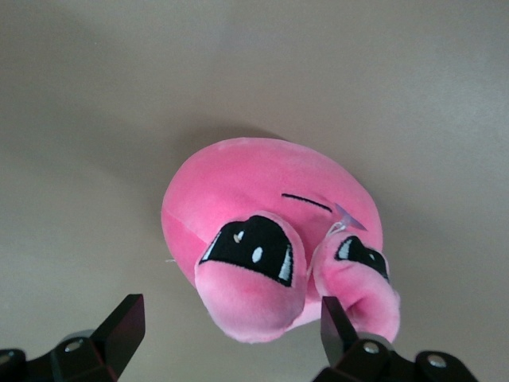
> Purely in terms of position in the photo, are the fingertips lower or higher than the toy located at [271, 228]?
lower
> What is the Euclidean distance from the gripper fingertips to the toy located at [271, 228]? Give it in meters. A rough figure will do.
~0.05 m
